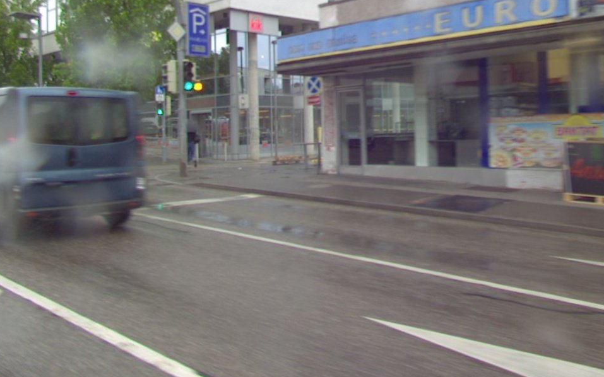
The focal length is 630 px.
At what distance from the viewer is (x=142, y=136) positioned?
9202 mm

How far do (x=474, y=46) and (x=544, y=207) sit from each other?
10.7 feet

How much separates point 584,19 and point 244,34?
82.9ft

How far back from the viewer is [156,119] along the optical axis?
8.72m

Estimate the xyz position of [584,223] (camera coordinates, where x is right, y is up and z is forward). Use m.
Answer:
(4.51, -0.55, 9.84)

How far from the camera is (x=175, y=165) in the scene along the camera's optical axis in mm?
8325

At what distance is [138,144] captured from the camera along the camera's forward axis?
26.1ft

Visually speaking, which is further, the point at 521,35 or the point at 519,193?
the point at 519,193

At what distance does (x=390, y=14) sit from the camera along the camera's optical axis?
1418 cm

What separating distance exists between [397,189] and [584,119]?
3750mm

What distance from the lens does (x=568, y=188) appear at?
10063 millimetres

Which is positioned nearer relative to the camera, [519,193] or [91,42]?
[519,193]

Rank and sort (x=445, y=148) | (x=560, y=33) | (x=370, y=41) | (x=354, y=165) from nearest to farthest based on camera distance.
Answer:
(x=560, y=33), (x=370, y=41), (x=445, y=148), (x=354, y=165)

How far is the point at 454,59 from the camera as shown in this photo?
41.3ft

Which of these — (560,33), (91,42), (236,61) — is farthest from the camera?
(236,61)

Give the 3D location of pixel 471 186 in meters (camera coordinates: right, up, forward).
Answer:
(3.39, 0.04, 12.44)

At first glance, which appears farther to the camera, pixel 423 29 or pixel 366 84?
pixel 366 84

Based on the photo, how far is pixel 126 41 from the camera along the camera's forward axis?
2872 cm

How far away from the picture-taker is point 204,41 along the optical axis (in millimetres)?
18008

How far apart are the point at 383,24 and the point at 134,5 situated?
19.4 m

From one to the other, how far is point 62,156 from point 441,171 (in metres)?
8.17

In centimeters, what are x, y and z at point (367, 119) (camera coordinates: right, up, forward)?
(156, 160, 1491)

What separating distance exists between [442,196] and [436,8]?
11.2 ft
